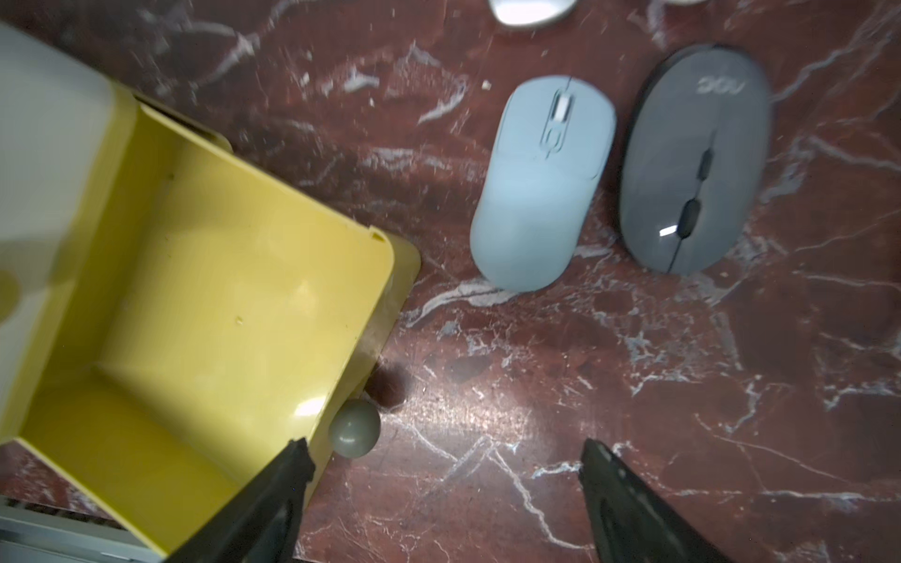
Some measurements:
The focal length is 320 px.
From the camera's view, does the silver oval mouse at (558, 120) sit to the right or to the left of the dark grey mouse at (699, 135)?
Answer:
Left
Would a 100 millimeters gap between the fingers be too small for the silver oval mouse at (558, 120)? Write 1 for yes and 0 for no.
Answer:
0
